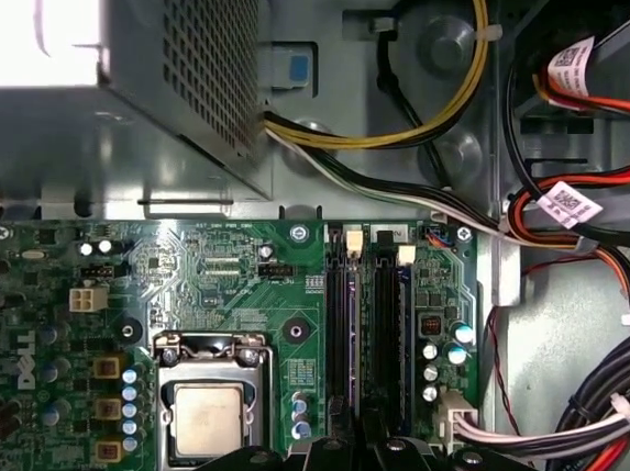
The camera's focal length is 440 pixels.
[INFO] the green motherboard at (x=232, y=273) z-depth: 7.6 inches.
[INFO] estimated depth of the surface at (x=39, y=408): 7.7 inches.
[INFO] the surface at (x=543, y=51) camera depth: 5.6 inches.
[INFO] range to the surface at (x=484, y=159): 7.9 inches.
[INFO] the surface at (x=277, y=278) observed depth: 7.6 inches.
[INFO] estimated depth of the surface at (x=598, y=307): 8.0 inches.
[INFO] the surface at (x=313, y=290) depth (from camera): 7.6 inches.
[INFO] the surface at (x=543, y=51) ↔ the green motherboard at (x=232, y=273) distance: 5.8 inches.
